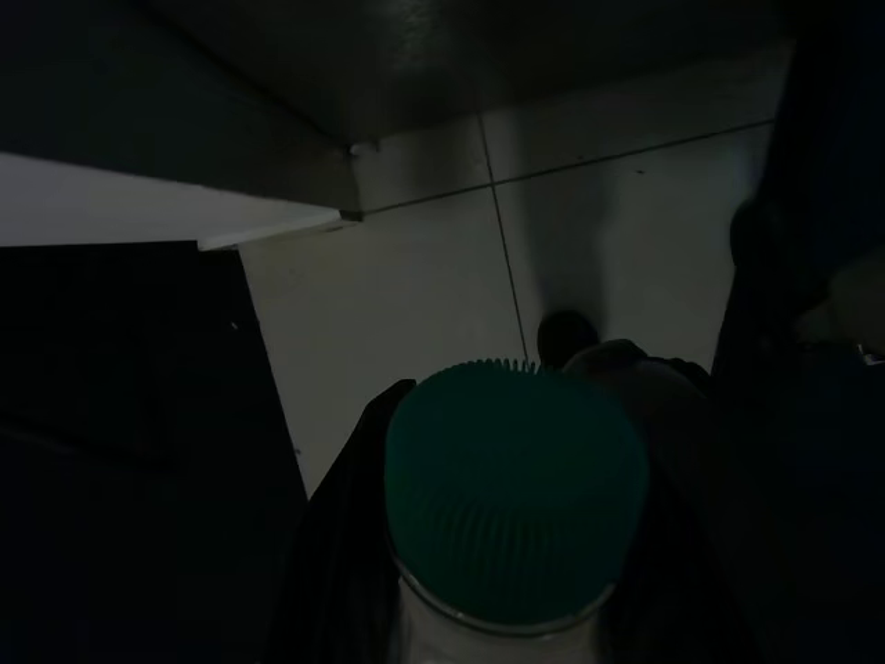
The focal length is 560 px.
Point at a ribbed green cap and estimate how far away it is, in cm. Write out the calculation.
Pixel: (517, 466)
Opposite edges: (386, 470), (637, 519)
Span in the image = √((637 − 386)² + (519 − 470)²) = 256 px
Actual span ≈ 3.1 cm
Distance = focal length × actual span ÷ span in the image = 560 × 3.1 ÷ 256 = 6.8 cm
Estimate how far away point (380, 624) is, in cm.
7.2
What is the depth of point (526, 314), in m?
0.659
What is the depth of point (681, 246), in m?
0.631
